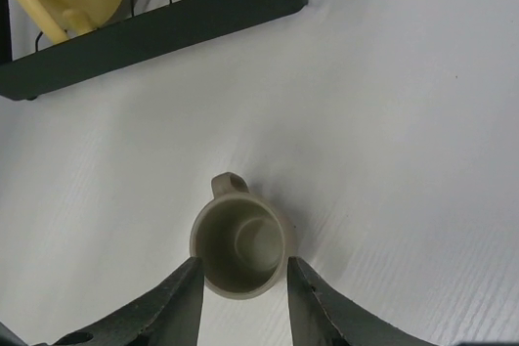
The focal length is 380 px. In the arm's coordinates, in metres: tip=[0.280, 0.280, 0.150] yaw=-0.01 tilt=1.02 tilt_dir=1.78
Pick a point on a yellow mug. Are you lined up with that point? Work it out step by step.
Yellow mug: pixel (76, 2)
Where the gripper would land if lowered straight down: (308, 259)
Error right in the picture ≈ -0.161 m
Error up in the picture ≈ 0.191 m
Picture right, in the arm's axes = (cos(yaw), sin(yaw)) = (cos(-0.01), sin(-0.01)) = (1.000, -0.010)
Picture up, in the arm's axes = (-sin(yaw), cos(yaw)) = (0.010, 1.000)
Move = error right × picture right + error up × picture up = -0.161 × (1.000, -0.010) + 0.191 × (0.010, 1.000) = (-0.159, 0.193) m
Goal = tip + move = (0.280, 0.280) + (-0.159, 0.193) = (0.121, 0.473) m
Length of the move = √((-0.159)² + 0.193²) = 0.250 m
Lined up (within 0.02 m)? 0.250 ≥ 0.02, so no
